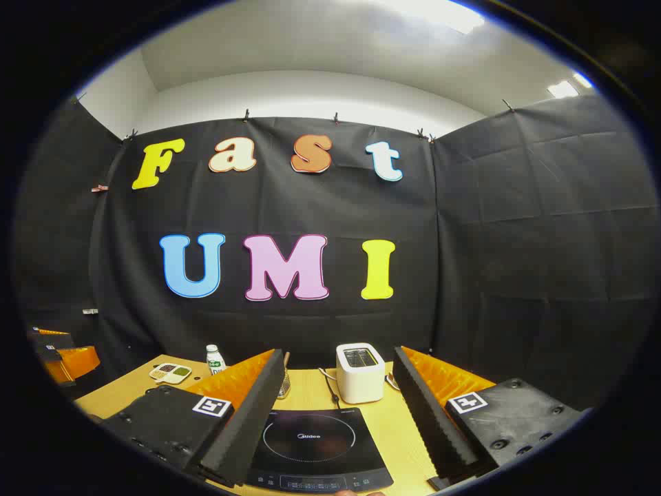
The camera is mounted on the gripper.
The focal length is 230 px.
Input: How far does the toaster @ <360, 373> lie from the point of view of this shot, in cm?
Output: I'd say 49.5 centimeters.
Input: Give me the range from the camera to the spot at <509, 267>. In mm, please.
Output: 708 millimeters from the camera.
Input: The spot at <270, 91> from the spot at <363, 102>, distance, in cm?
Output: Just about 69.1 centimeters.
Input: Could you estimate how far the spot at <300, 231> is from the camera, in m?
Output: It's roughly 0.993 meters from the lens.
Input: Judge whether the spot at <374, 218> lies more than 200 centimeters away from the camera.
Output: no
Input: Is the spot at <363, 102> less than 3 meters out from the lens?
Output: yes
